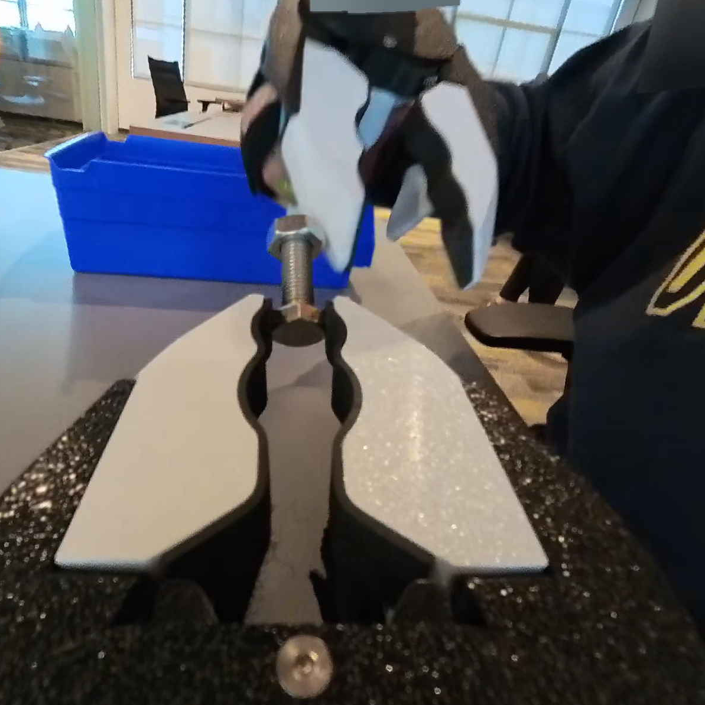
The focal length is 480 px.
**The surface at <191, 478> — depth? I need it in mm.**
73

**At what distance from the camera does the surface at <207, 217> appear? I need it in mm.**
409

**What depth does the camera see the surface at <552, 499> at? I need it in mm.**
77

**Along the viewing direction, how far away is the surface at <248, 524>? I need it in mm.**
70

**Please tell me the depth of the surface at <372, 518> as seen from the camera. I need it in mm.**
71

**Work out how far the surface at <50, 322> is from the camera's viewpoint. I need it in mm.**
326

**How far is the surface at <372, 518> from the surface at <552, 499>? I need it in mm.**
28

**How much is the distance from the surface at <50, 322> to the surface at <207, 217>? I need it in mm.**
159

